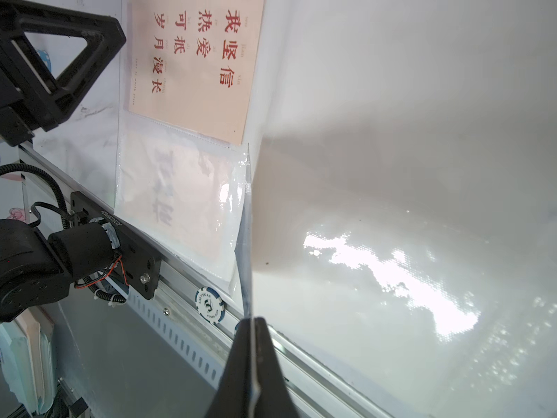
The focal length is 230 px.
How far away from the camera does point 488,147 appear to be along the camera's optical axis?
0.442 feet

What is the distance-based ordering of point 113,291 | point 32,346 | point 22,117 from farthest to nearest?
point 32,346, point 113,291, point 22,117

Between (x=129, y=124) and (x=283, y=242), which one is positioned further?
(x=129, y=124)

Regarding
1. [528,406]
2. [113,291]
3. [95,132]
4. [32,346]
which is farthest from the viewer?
[32,346]

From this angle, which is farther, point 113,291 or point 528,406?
point 113,291

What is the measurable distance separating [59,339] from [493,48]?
76.9cm

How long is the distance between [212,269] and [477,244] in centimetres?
20.2

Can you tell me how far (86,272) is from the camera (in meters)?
0.26

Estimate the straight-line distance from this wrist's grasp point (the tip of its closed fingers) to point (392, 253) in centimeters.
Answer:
11.0

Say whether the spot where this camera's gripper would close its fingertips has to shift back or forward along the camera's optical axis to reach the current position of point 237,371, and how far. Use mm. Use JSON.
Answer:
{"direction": "back", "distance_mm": 29}

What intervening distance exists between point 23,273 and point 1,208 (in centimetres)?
37.2

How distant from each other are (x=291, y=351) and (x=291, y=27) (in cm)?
24.0

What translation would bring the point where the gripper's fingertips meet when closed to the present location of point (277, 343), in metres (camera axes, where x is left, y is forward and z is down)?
(-0.009, 0.128, 0.070)

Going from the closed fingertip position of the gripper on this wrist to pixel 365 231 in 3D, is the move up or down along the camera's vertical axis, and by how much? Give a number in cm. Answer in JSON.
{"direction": "up", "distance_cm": 3.4}

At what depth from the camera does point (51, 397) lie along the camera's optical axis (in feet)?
1.59

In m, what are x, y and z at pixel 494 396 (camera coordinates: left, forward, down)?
(-0.128, 0.161, 0.105)

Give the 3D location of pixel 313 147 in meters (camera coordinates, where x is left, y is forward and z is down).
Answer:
(-0.023, 0.164, -0.040)

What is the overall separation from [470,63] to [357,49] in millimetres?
56

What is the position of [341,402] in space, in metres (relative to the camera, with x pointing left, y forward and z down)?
(-0.051, 0.209, 0.151)

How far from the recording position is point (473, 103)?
0.13 metres

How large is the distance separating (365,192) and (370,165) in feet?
0.05

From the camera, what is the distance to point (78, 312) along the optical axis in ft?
1.34

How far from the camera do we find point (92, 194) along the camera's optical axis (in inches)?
12.12

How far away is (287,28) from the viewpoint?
5.91 inches

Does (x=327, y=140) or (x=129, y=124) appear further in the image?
(x=129, y=124)

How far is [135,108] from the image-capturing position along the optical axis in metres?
0.22

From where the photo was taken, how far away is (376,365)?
0.617ft
